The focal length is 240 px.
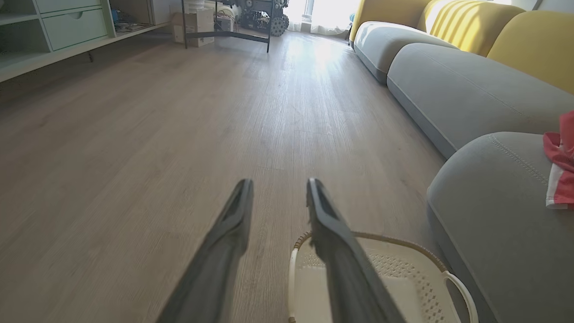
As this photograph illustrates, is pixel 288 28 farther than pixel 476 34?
Yes

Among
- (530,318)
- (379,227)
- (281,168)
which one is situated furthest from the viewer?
(281,168)

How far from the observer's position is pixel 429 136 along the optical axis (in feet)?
3.86

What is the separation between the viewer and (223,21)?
259.4cm

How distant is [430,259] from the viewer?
47.8cm

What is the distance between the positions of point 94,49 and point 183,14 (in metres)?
0.74

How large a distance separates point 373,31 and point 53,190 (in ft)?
8.11

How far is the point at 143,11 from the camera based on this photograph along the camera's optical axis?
1.77 m

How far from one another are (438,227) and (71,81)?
184.4 centimetres

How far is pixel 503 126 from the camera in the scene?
0.76 meters

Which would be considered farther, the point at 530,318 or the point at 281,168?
the point at 281,168

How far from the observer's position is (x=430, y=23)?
92.12 inches

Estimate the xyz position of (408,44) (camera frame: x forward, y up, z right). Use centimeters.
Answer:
(170.3, 85.2, 87.5)

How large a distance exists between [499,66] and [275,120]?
118.9 centimetres

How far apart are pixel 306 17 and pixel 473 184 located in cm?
390.2

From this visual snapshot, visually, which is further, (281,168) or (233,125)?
(233,125)

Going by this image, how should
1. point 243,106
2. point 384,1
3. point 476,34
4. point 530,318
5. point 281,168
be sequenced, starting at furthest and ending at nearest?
1. point 384,1
2. point 476,34
3. point 243,106
4. point 281,168
5. point 530,318

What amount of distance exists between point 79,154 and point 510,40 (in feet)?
7.71

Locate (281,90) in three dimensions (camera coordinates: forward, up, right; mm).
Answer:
(1543, 462, -35)

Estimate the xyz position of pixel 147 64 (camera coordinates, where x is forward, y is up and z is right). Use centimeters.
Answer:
(163.5, 67.6, -97.0)

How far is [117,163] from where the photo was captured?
2.651ft

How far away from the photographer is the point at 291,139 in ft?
3.50

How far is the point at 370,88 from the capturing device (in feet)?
5.92
